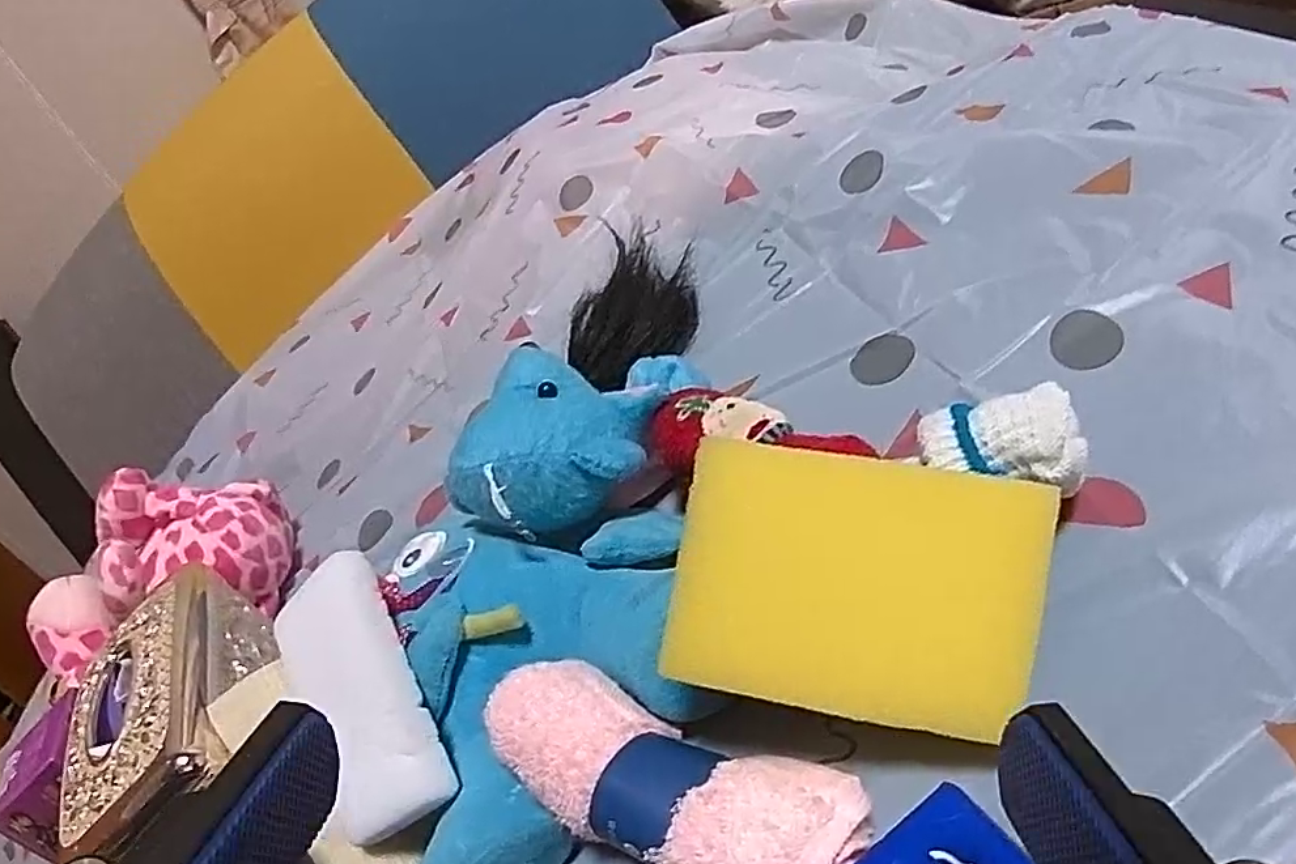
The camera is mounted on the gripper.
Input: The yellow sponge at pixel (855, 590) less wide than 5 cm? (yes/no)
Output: no
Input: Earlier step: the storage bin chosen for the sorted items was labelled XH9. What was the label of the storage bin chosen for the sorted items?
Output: The storage bin was labelled XH9.
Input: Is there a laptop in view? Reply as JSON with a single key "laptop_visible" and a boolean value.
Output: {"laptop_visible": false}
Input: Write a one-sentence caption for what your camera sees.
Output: Plush toys, sponges and a fuzzy pink bundle lie together on a patterned sheet in front of a gripper.
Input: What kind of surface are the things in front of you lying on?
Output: A pale, shiny sheet with a geometric pattern
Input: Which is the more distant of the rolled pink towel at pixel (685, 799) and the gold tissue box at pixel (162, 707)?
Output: the gold tissue box
